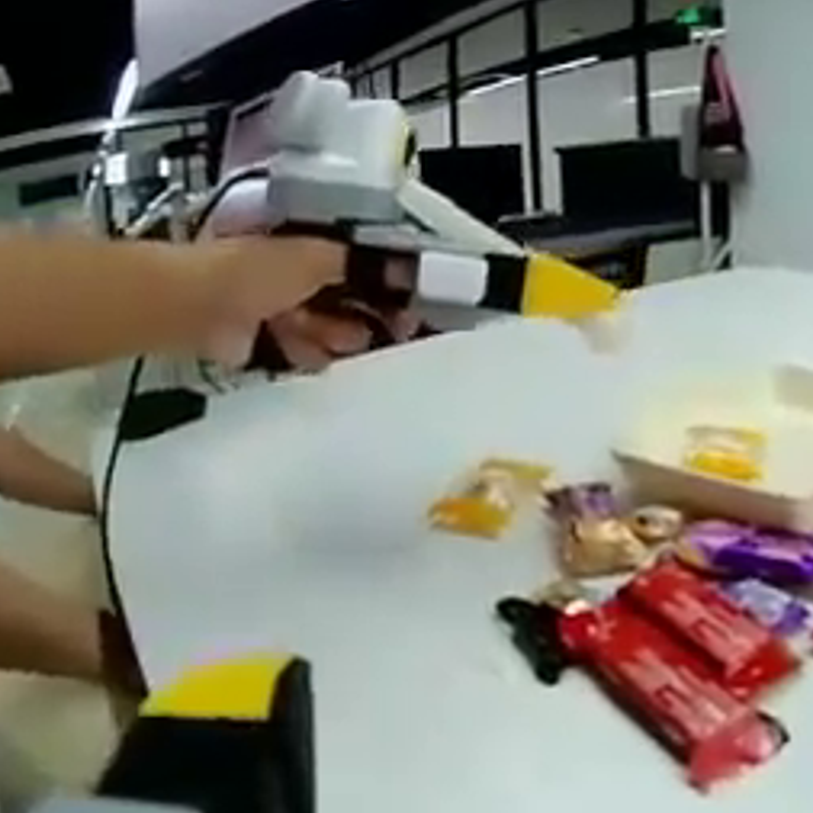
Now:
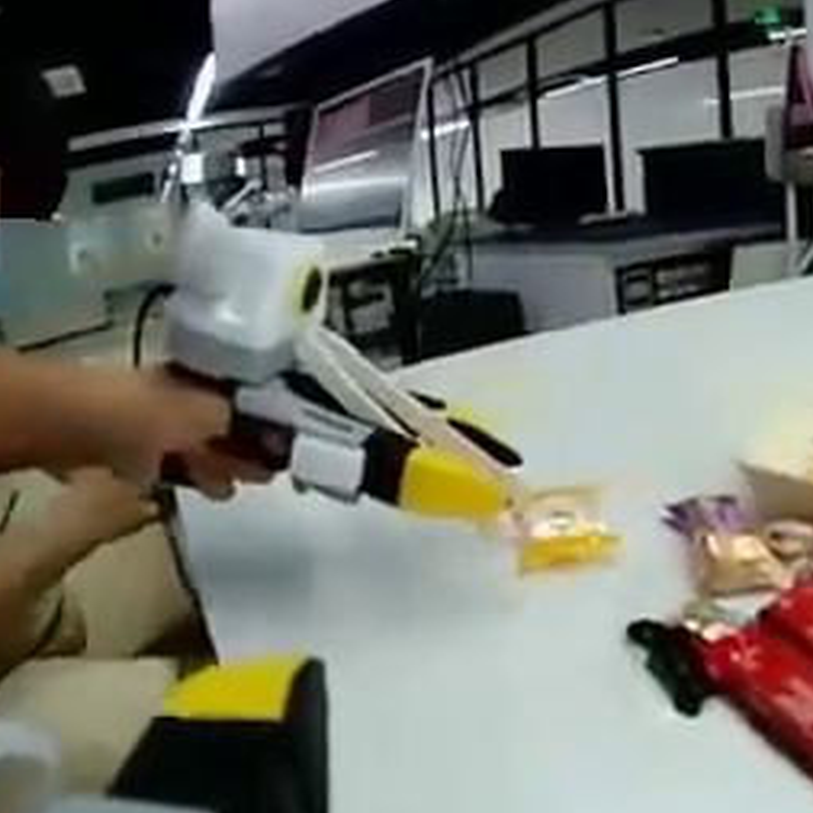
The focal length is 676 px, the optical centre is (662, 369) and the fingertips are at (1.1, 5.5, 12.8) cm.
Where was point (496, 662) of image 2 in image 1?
[386, 637]
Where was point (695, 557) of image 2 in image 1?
[563, 541]
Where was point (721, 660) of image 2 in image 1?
[577, 633]
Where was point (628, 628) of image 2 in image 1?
[497, 605]
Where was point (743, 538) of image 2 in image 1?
[609, 522]
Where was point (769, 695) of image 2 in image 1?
[619, 665]
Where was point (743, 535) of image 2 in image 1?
[609, 520]
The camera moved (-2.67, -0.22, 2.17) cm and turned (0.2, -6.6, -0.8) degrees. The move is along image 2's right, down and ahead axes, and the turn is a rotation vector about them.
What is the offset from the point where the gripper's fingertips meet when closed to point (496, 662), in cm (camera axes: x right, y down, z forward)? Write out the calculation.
Match in image 1: (386, 637)
Lens distortion: too large to triangulate
Estimated depth ≈ 24.8 cm
Right of the camera ≈ -6.7 cm
Down from the camera ≈ 11.8 cm
From the fingertips = (right, down, depth) - fingertips = (-6.7, 11.8, 24.8) - (1.1, 5.5, 12.8) = (-7.8, 6.3, 12.0) cm
Between the fingers? no
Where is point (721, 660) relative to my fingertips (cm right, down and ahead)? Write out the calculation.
Match in image 1: (577, 633)
Lens distortion: too large to triangulate
Estimated depth ≈ 22.5 cm
Right of the camera ≈ 2.1 cm
Down from the camera ≈ 10.4 cm
From the fingertips = (right, down, depth) - fingertips = (2.1, 10.4, 22.5) - (1.1, 5.5, 12.8) = (1.0, 4.9, 9.7) cm
Between the fingers? no
